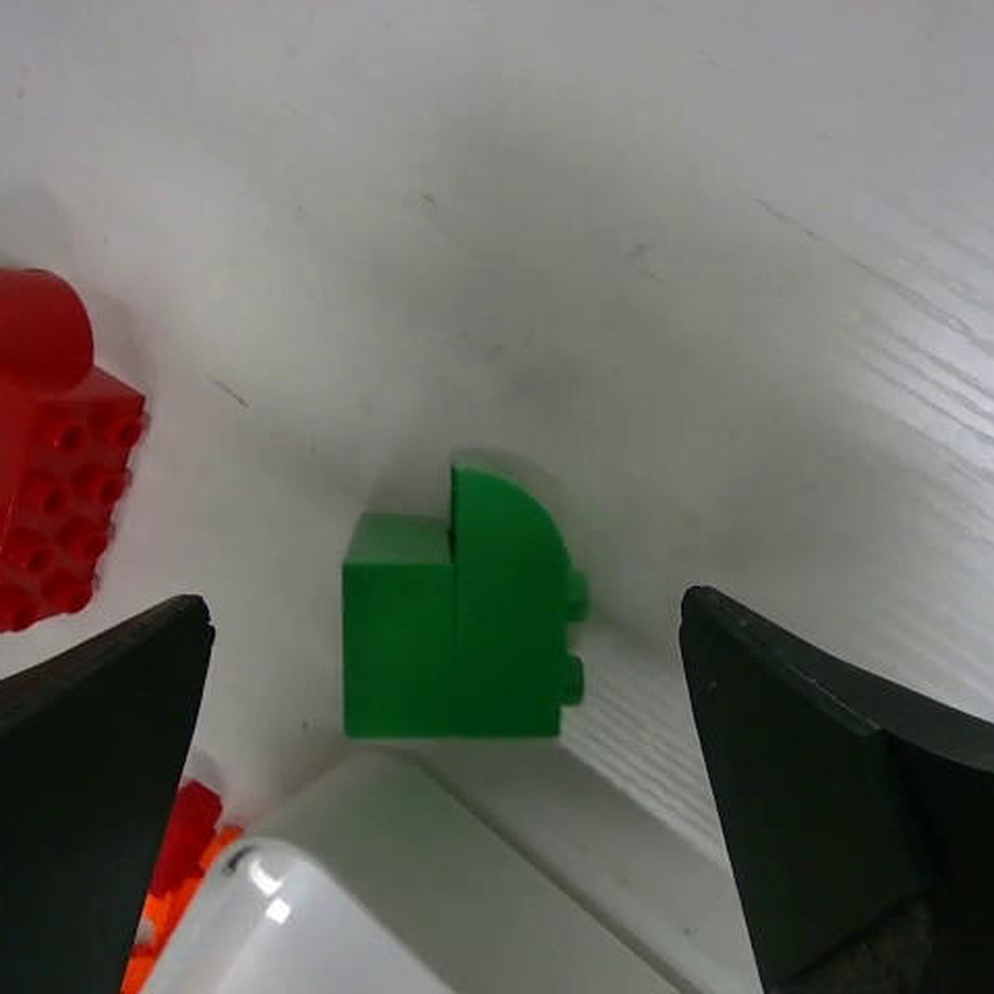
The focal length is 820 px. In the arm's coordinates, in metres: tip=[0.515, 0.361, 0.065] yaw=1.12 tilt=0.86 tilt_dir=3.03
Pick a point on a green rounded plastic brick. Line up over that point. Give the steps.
Green rounded plastic brick: at (458, 632)
Going straight down, the gripper lands at: (443, 608)
Error right in the picture ≈ 0.006 m
Error up in the picture ≈ -0.001 m
Picture right, in the arm's axes = (cos(yaw), sin(yaw)) = (cos(1.12), sin(1.12)) = (0.436, 0.900)
Picture up, in the arm's axes = (-sin(yaw), cos(yaw)) = (-0.900, 0.436)
Move = error right × picture right + error up × picture up = 0.006 × (0.436, 0.900) + (-0.001) × (-0.900, 0.436) = (0.004, 0.005) m
Goal = tip + move = (0.515, 0.361) + (0.004, 0.005) = (0.519, 0.366) m
Length of the move = √(0.004² + 0.005²) = 0.006 m
Lined up to begin with (within 0.02 m)? 0.006 < 0.02, so yes
